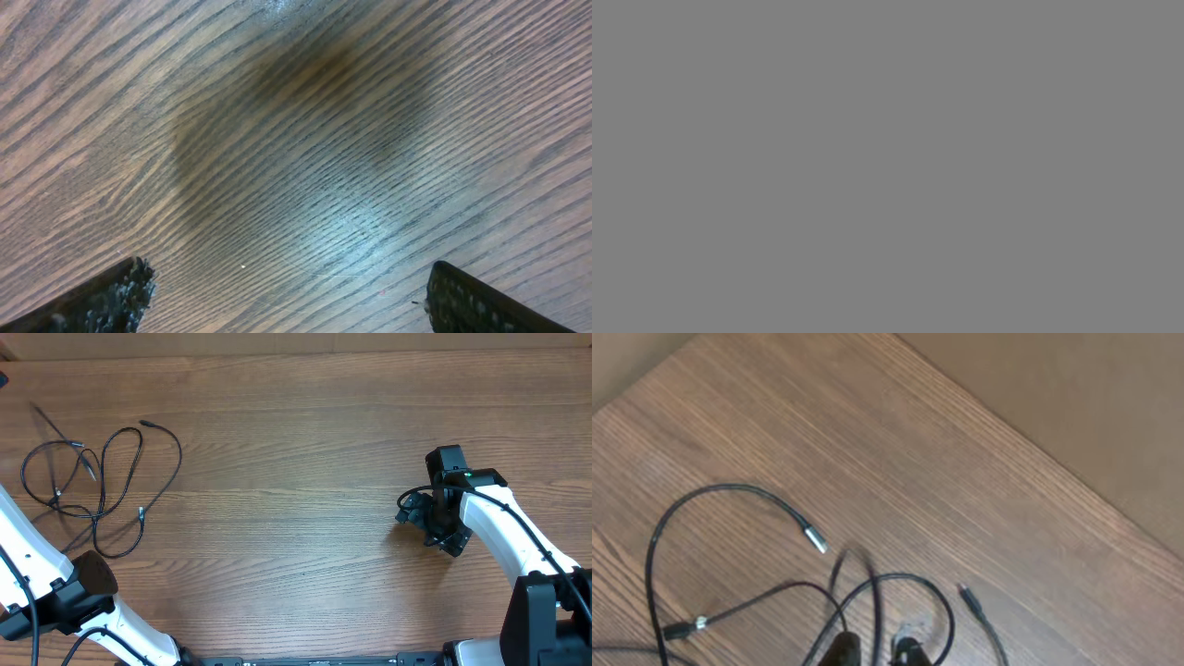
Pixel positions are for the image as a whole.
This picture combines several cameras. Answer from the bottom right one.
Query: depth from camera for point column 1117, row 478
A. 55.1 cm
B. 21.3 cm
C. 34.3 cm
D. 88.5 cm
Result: A
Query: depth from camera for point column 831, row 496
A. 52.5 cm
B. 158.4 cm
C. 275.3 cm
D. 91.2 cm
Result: A
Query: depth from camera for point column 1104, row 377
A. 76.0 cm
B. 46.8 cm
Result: B
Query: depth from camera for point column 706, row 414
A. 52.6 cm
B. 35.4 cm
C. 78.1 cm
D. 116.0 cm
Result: A
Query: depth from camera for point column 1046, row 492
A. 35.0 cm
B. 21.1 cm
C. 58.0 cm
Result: C
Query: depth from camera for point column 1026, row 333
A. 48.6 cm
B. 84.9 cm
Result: A
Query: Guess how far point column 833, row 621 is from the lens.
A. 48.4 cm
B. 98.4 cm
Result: A
